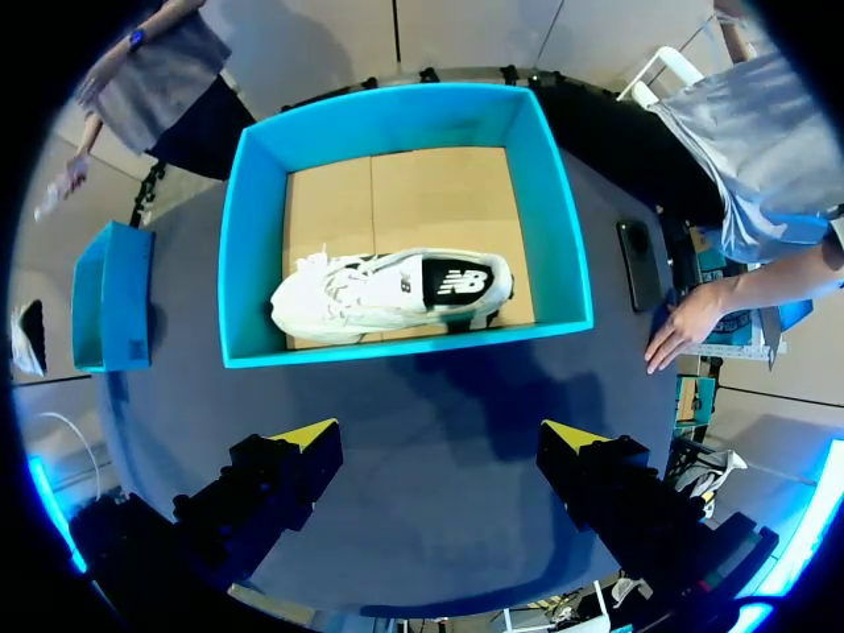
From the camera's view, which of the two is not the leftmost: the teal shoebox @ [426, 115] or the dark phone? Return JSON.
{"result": "the dark phone"}
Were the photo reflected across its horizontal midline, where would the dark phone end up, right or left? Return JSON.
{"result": "right"}
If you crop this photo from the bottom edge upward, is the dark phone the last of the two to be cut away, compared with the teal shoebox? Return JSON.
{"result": "no"}
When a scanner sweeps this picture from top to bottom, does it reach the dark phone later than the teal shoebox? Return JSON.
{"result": "yes"}
